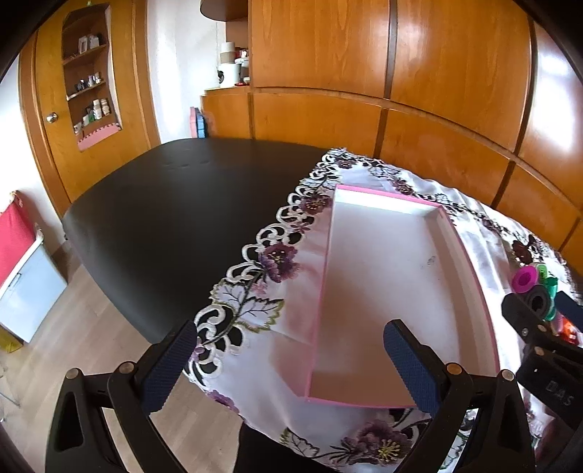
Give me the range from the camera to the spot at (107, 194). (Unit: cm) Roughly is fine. Roughly 43 centimeters.
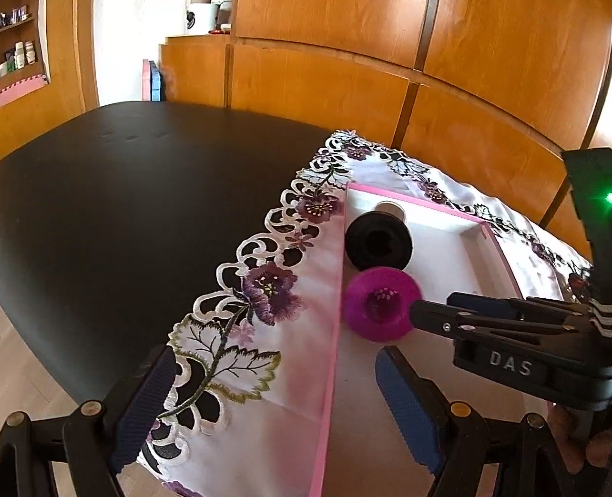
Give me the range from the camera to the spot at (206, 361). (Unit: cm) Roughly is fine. Roughly 17 centimeters.
